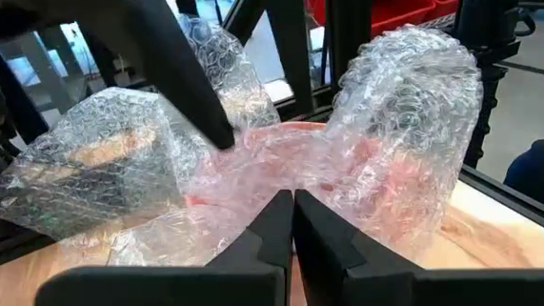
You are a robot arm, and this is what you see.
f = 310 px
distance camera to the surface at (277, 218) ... 0.081m
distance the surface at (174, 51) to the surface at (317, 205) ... 0.066m
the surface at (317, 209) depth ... 0.089m
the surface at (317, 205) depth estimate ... 0.092m
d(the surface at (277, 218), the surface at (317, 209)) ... 0.014m
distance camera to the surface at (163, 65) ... 0.099m
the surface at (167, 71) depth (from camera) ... 0.100m
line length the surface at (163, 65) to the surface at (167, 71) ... 0.002m
